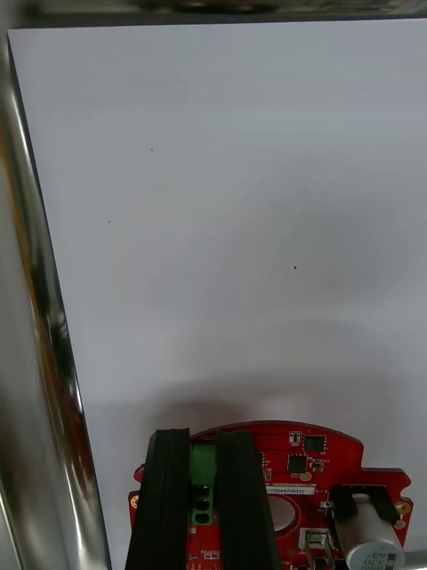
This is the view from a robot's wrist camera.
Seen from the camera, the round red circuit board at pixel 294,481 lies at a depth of 117 millimeters.
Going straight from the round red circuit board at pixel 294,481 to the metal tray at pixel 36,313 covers 101 millimeters.
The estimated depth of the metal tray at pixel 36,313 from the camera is 107 millimeters.
